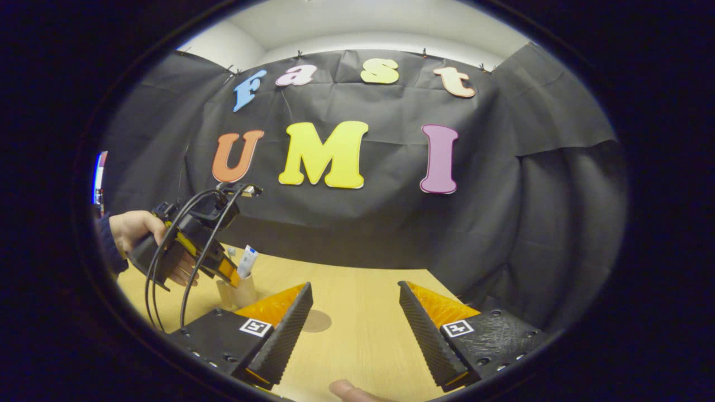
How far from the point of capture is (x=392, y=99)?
673mm

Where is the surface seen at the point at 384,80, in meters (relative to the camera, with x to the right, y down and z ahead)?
(0.127, -0.723, 0.688)

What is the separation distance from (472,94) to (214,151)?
56.44 inches

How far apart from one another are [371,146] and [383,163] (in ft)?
0.314

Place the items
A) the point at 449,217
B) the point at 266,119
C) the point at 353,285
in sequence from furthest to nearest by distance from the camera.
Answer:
the point at 266,119 → the point at 449,217 → the point at 353,285

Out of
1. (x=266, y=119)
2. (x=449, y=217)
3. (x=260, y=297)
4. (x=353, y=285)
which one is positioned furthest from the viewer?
(x=266, y=119)

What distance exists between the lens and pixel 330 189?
67.3cm

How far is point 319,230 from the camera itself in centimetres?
67.2

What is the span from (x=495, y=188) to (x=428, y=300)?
0.723 m

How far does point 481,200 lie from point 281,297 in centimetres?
74.1

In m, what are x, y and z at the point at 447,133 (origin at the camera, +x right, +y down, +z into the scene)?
(0.344, -0.320, 0.589)

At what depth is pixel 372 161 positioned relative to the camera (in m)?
0.652

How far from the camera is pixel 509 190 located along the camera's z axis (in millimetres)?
564

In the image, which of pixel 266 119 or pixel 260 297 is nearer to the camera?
pixel 260 297

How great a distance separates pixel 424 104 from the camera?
0.647 metres

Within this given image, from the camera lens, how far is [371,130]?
66.2 centimetres

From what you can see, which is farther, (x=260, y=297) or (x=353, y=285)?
(x=353, y=285)

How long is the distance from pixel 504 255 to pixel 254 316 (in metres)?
0.889

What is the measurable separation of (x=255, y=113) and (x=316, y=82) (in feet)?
1.234

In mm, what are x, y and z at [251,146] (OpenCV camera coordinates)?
(-528, -327, 711)

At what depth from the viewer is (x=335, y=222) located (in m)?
0.664

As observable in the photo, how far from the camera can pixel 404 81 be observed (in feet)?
2.218
